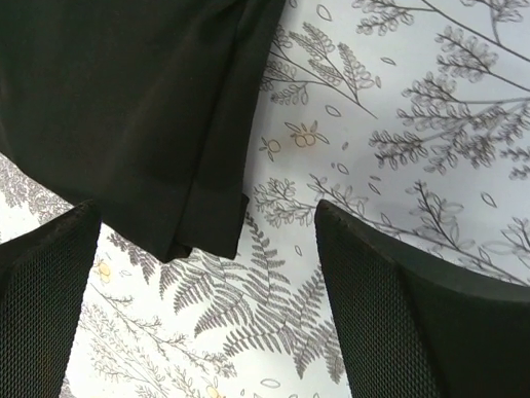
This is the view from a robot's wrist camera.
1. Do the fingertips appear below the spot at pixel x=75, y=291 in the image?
No.
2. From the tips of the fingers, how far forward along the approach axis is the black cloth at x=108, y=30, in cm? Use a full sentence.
Looking down the gripper's axis, the fingertips are behind the black cloth at x=108, y=30 by 7.8 cm.
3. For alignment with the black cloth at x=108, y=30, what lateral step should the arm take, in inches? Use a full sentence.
Compared with the fingertips, the black cloth at x=108, y=30 sits off to the side by 1.8 in to the left.
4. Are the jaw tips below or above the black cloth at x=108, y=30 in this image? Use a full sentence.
The jaw tips appear below the black cloth at x=108, y=30 in the image.
